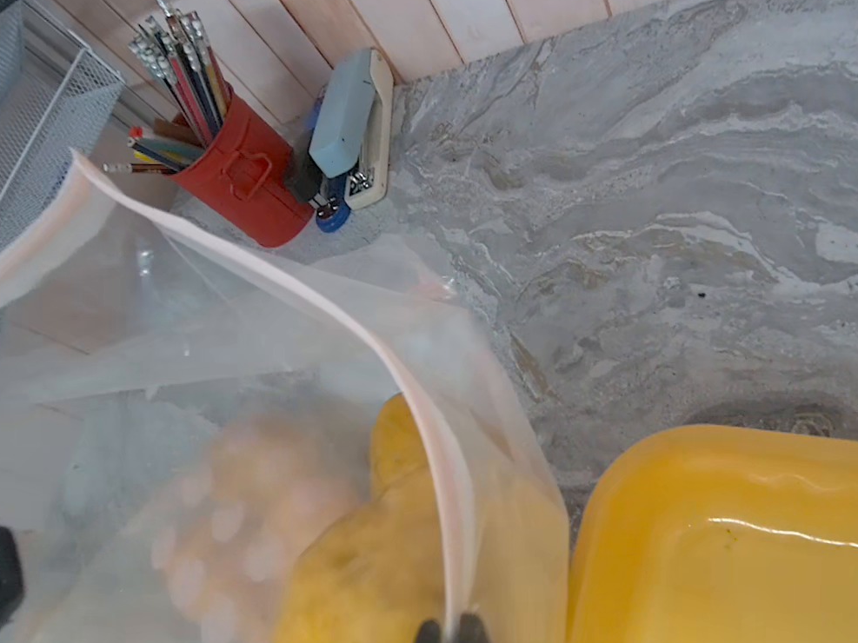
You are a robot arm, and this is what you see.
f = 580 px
At full length, the stapler at pixel x=351, y=129 measures close to 136 mm.
The stapler at pixel x=351, y=129 lies at a distance from the red pencil cup at pixel x=236, y=177 of about 108 mm.
